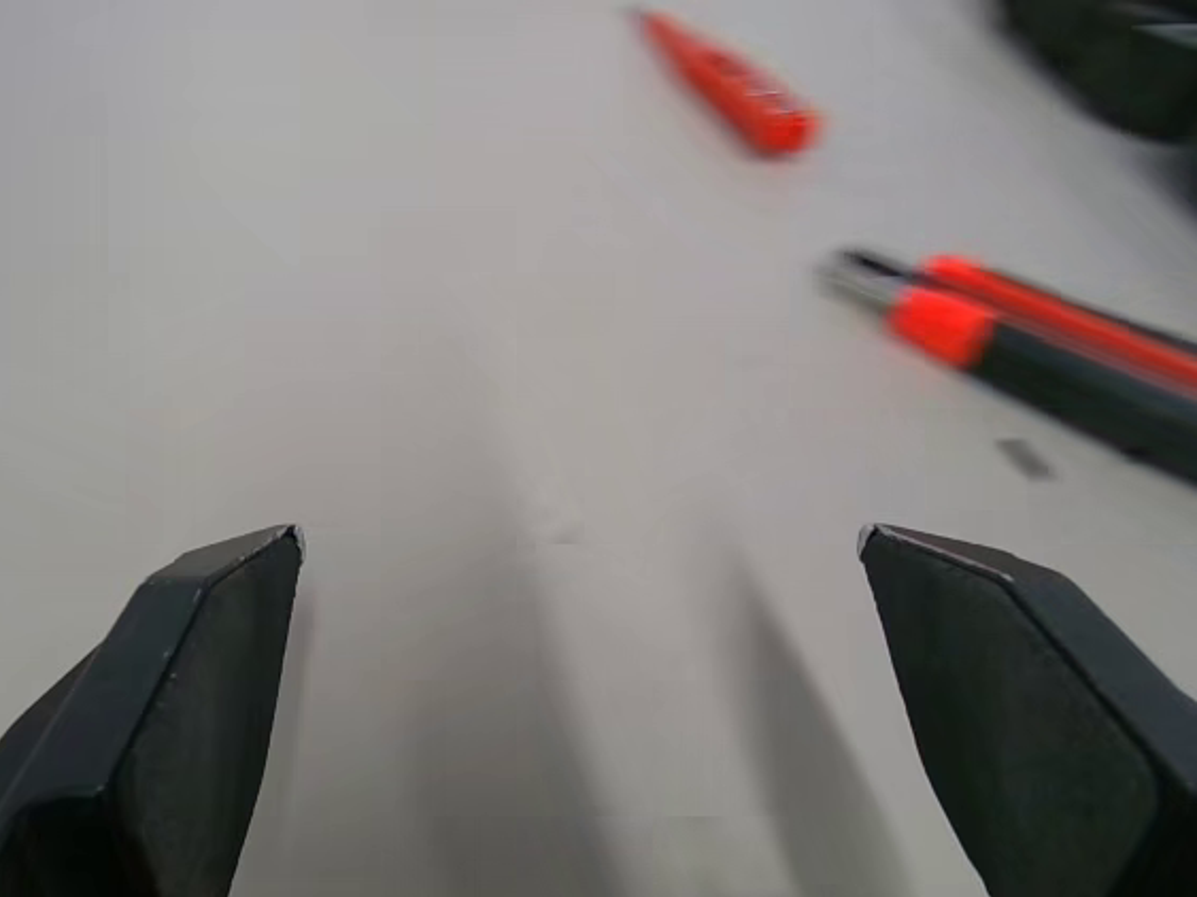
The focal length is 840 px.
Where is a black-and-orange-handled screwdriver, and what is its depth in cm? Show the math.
Location: (1138, 413)
Edges: (1002, 390), (1029, 329)
Size in the image = sqrt((1029 - 1002)^2 + (390 - 329)^2) = 67 px
Physical size: about 1.3 cm
Distance = focal length * physical size / size in the image = 840 * 1.3 / 67 = 16.3 cm
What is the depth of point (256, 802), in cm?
9.3
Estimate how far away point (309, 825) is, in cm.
9.7
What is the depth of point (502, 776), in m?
0.11
